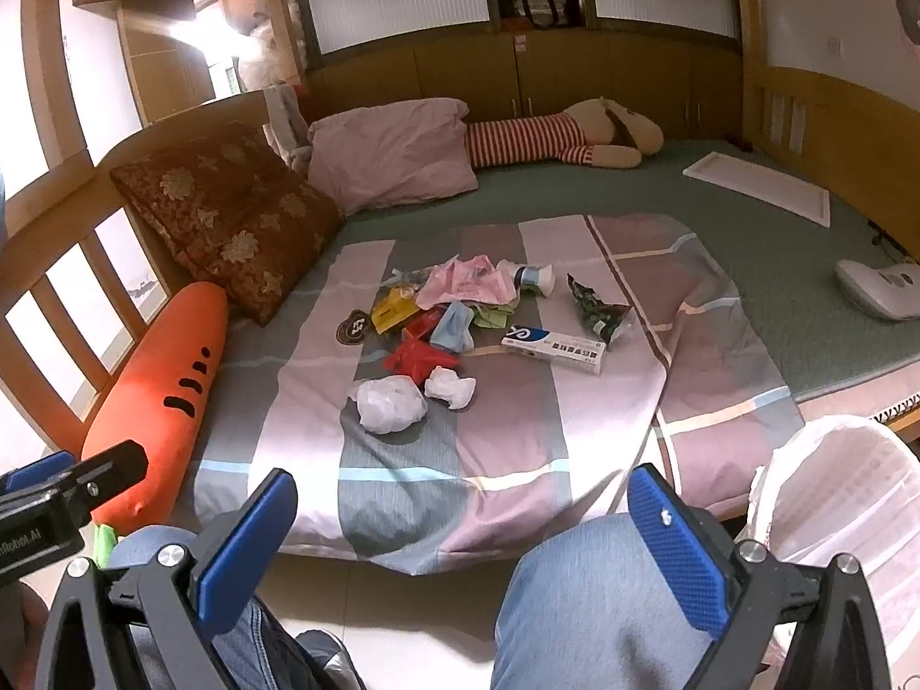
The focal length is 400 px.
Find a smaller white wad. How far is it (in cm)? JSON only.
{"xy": [449, 388], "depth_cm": 47.7}
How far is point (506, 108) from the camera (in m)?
1.342
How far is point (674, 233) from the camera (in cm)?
68.5
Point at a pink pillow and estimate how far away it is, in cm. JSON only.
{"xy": [393, 151], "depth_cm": 101.9}
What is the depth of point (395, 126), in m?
1.059
